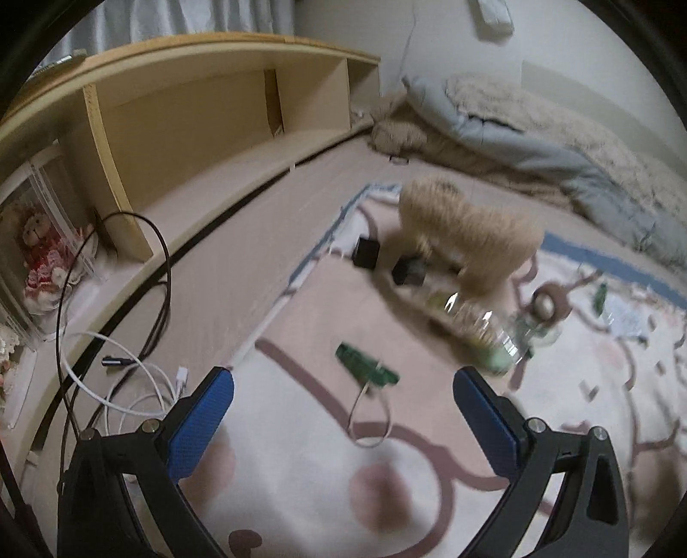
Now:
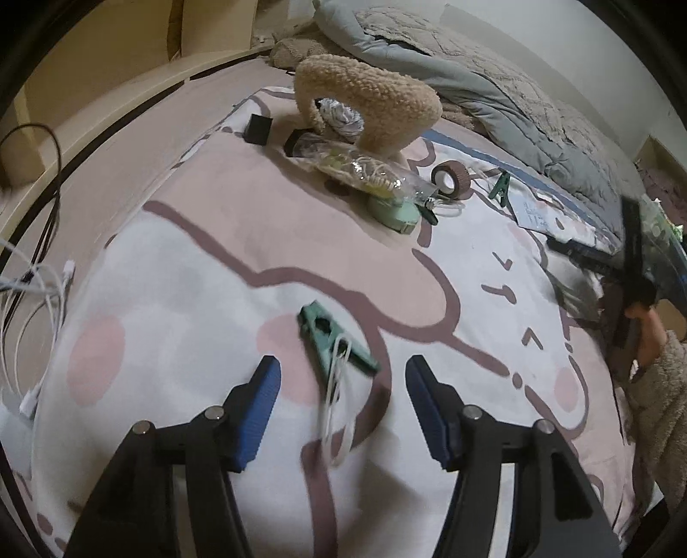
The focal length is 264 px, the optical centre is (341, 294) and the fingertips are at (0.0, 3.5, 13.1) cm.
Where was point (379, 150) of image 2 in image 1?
[482, 288]
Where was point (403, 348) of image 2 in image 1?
[469, 497]
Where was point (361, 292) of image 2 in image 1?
[446, 445]
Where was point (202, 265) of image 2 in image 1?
[308, 413]
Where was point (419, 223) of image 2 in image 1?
[514, 361]
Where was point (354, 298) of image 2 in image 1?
[439, 451]
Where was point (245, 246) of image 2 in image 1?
[350, 397]
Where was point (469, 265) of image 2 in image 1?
[553, 404]
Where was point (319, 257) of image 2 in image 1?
[415, 411]
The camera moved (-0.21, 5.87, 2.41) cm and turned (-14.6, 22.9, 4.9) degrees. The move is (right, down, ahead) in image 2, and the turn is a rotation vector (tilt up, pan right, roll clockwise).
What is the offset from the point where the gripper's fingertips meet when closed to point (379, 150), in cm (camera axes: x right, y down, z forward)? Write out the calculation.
In image 1: (482, 288)
Lens distortion: too large to triangulate
Depth ~ 21.0 cm
Right of the camera ~ 3.4 cm
Down from the camera ~ -13.0 cm
Offset = (right, down, depth) - fingertips = (3.4, -13.0, 21.0) - (0.0, 3.5, 13.1) = (3.4, -16.5, 7.9) cm
Is that point where the fingertips would close? no
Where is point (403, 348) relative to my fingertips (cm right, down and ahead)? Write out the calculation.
In image 1: (469, 497)
Lens distortion: too large to triangulate
Depth ~ 15.0 cm
Right of the camera ~ 3.7 cm
Down from the camera ~ 3.2 cm
Offset = (right, down, depth) - fingertips = (3.7, 3.2, 15.0) - (0.0, 3.5, 13.1) = (3.7, -0.3, 1.9) cm
Is that point where the fingertips would close? no
